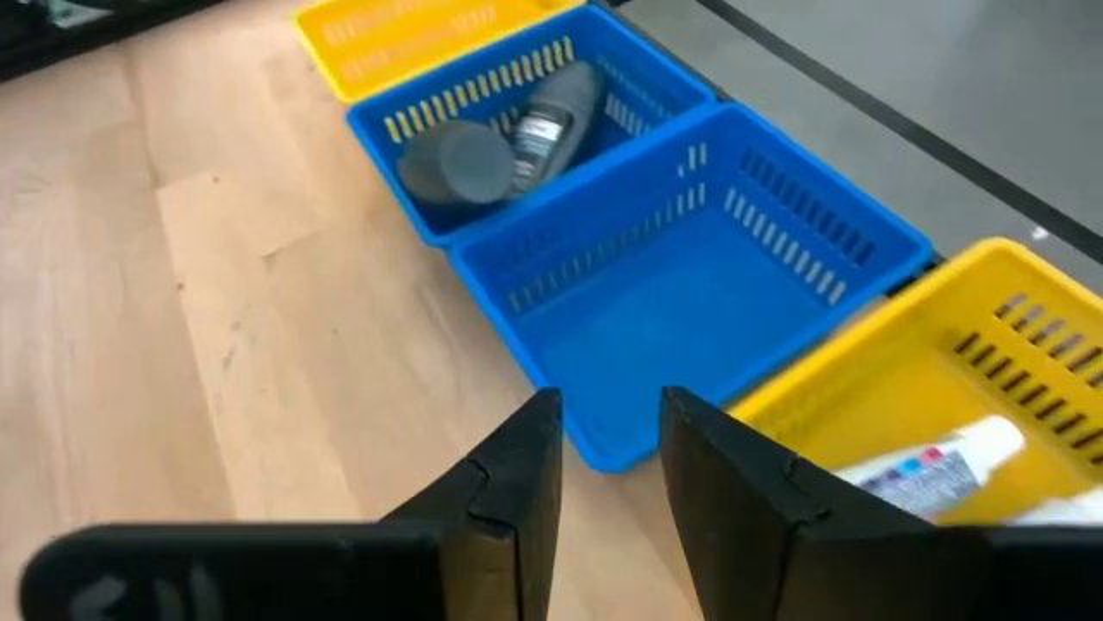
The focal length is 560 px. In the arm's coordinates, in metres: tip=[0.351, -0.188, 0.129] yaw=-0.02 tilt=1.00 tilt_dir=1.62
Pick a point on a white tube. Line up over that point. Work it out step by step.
White tube: at (931, 466)
Going straight down, the gripper lands at: (617, 563)
Offset right in the image ≈ 0.113 m
Offset up in the image ≈ 0.024 m
Image right, in the arm's axes = (cos(yaw), sin(yaw)) = (cos(-0.02), sin(-0.02)) = (1.000, -0.020)
Image up, in the arm's axes = (-sin(yaw), cos(yaw)) = (0.020, 1.000)
Move = offset right × image right + offset up × image up = 0.113 × (1.000, -0.020) + 0.024 × (0.020, 1.000) = (0.113, 0.022) m
Target = tip + move = (0.351, -0.188) + (0.113, 0.022) = (0.464, -0.166) m
Length of the move = √(0.113² + 0.022²) = 0.115 m
Lined up before moving (within 0.02 m)? 0.115 ≥ 0.02, so no
